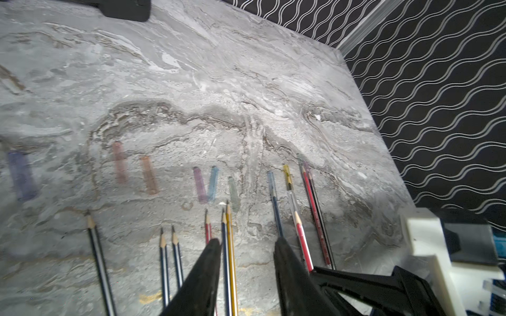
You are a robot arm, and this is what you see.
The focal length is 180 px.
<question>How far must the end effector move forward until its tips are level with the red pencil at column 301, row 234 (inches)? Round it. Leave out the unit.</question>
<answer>5</answer>
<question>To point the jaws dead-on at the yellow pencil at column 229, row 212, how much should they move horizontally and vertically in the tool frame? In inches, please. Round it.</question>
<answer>1 to the left and 4 down</answer>
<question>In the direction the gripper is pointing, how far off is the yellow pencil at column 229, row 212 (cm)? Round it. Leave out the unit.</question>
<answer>12</answer>
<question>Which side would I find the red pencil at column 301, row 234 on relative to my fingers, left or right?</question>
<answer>right</answer>
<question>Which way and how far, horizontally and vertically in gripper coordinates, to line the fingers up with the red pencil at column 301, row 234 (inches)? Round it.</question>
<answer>3 to the right and 6 down</answer>
